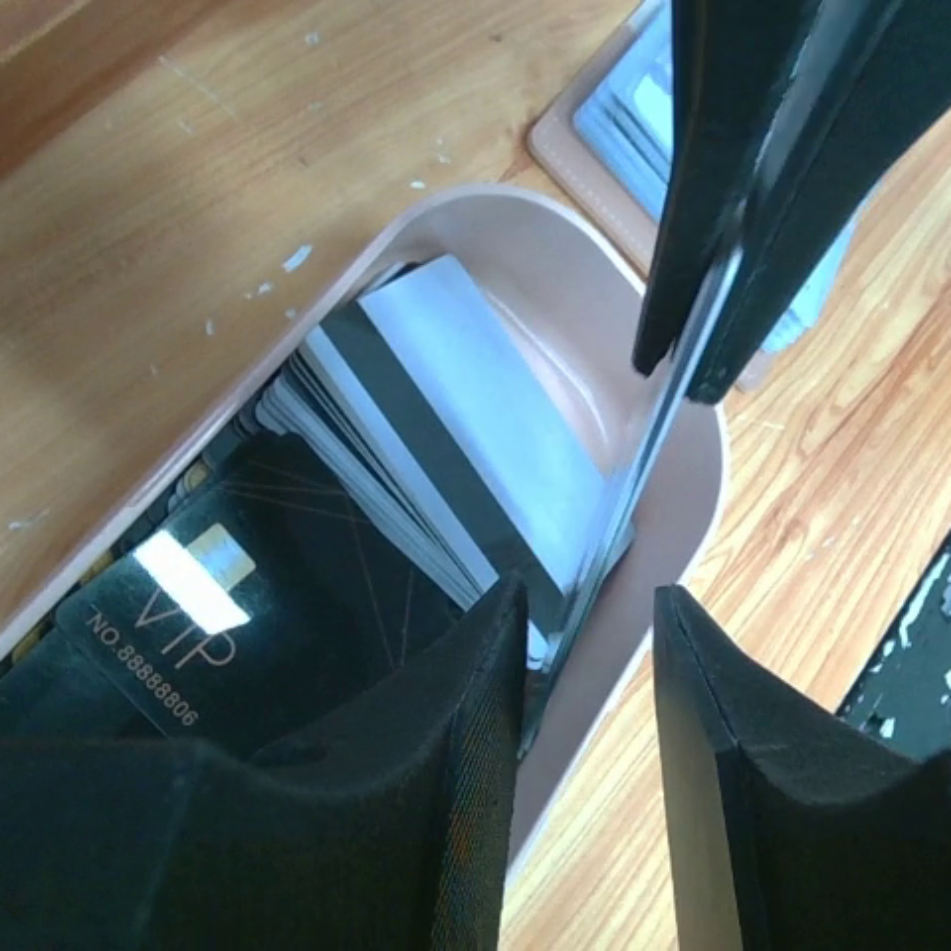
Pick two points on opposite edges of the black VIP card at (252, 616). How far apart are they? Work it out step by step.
Actual size ≈ 5.2 cm
Endpoints: (145, 712), (363, 519)
Size in pixels = √((363 - 145)² + (712 - 519)²) = 291 px
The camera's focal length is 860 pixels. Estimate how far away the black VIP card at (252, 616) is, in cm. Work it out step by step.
Depth = focal length · actual size / size in pixels = 860 · 5.2 / 291 = 15.4 cm
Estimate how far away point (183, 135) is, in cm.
18.5
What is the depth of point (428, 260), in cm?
20.5
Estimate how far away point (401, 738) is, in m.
0.078
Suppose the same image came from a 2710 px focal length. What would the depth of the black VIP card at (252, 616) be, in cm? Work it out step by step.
Depth = focal length · actual size / size in pixels = 2710 · 5.2 / 291 = 48.4 cm
